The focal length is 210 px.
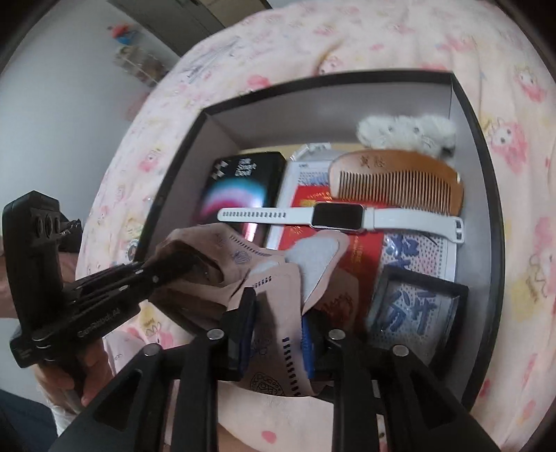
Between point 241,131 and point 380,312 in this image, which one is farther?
point 241,131

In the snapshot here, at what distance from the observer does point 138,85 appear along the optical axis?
1.534 meters

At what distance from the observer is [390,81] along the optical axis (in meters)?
0.131

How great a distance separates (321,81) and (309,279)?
17.8cm

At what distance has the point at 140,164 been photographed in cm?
49.7

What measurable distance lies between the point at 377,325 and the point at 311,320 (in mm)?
78

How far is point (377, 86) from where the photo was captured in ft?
0.465

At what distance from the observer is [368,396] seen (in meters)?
0.045

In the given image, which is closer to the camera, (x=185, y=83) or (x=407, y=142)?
(x=407, y=142)

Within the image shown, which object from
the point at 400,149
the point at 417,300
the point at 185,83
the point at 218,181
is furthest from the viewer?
the point at 185,83

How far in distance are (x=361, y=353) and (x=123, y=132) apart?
8.016 feet

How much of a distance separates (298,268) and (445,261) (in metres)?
0.116

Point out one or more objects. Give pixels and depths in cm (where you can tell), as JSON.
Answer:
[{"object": "watch", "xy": [337, 216], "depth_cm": 16.7}, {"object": "comb", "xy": [396, 181], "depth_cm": 15.0}, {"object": "folded cloth", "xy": [278, 278], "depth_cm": 11.5}, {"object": "packet", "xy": [354, 247]}]

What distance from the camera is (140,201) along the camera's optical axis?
0.441m

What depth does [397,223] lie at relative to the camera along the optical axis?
142mm

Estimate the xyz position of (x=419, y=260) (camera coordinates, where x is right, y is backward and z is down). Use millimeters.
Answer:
(109, -135, 17)

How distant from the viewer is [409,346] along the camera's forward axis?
121mm

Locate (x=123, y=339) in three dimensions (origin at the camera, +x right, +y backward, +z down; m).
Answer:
(-0.252, -0.262, 0.170)
